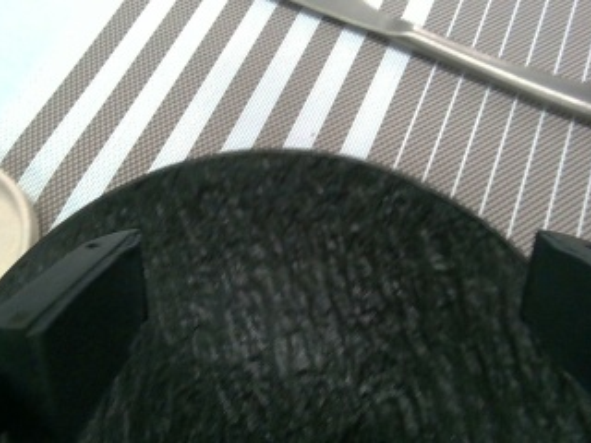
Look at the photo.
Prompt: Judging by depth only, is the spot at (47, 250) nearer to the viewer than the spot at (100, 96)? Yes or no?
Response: yes

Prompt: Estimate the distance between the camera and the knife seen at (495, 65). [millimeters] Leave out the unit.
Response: 175

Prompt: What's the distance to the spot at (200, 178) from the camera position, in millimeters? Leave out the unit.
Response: 137

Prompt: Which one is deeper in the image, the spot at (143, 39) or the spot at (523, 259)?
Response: spot at (143, 39)

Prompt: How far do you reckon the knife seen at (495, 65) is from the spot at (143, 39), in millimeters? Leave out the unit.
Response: 158

